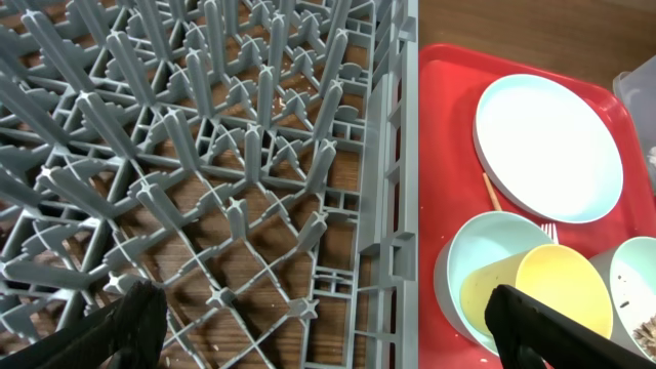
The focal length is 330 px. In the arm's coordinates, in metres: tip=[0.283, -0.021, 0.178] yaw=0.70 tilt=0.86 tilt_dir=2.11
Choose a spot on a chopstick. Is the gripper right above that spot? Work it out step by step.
Chopstick: at (486, 178)
Where the gripper would land: (282, 314)
Error right in the image ≈ 0.208 m
Error up in the image ≈ 0.138 m
Image right, in the arm's axes = (cos(yaw), sin(yaw)) = (cos(0.70), sin(0.70)) = (0.765, 0.644)
Image up, in the arm's axes = (-sin(yaw), cos(yaw)) = (-0.644, 0.765)
Move = error right × image right + error up × image up = 0.208 × (0.765, 0.644) + 0.138 × (-0.644, 0.765) = (0.070, 0.240) m
New position = tip + move = (0.283, -0.021) + (0.070, 0.240) = (0.353, 0.219) m
Distance to move = √(0.070² + 0.240²) = 0.250 m
Lined up (within 0.02 m)? 0.250 ≥ 0.02, so no
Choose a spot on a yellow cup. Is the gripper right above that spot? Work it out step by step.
Yellow cup: at (549, 272)
Where the gripper would land: (282, 314)
Error right in the image ≈ 0.188 m
Error up in the image ≈ 0.030 m
Image right, in the arm's axes = (cos(yaw), sin(yaw)) = (cos(0.70), sin(0.70)) = (0.765, 0.644)
Image up, in the arm's axes = (-sin(yaw), cos(yaw)) = (-0.644, 0.765)
Move = error right × image right + error up × image up = 0.188 × (0.765, 0.644) + 0.030 × (-0.644, 0.765) = (0.124, 0.144) m
New position = tip + move = (0.283, -0.021) + (0.124, 0.144) = (0.407, 0.123) m
Distance to move = √(0.124² + 0.144²) = 0.190 m
Lined up (within 0.02 m)? 0.190 ≥ 0.02, so no
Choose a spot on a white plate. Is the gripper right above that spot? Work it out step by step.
White plate: at (547, 153)
Where the gripper would land: (282, 314)
Error right in the image ≈ 0.296 m
Error up in the image ≈ 0.179 m
Image right, in the arm's axes = (cos(yaw), sin(yaw)) = (cos(0.70), sin(0.70)) = (0.765, 0.644)
Image up, in the arm's axes = (-sin(yaw), cos(yaw)) = (-0.644, 0.765)
Move = error right × image right + error up × image up = 0.296 × (0.765, 0.644) + 0.179 × (-0.644, 0.765) = (0.111, 0.328) m
New position = tip + move = (0.283, -0.021) + (0.111, 0.328) = (0.394, 0.307) m
Distance to move = √(0.111² + 0.328²) = 0.346 m
Lined up (within 0.02 m)? 0.346 ≥ 0.02, so no
